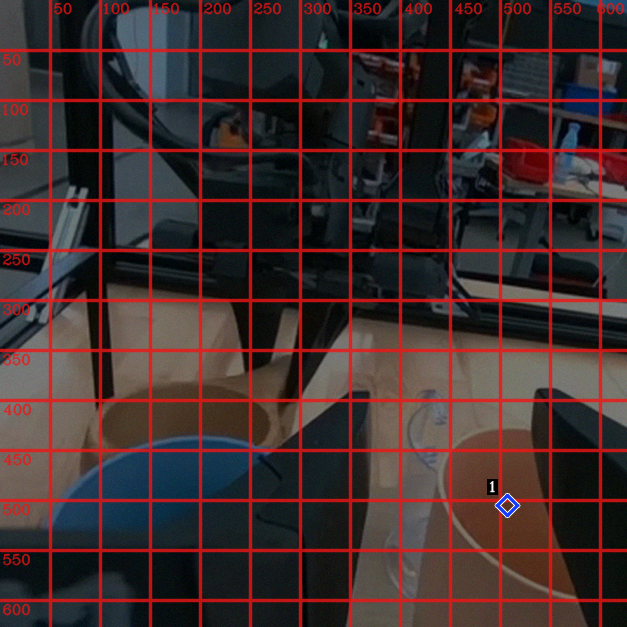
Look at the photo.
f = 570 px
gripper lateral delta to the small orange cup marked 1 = right 33 mm
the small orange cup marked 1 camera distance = 219 mm
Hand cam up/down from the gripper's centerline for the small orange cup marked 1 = down
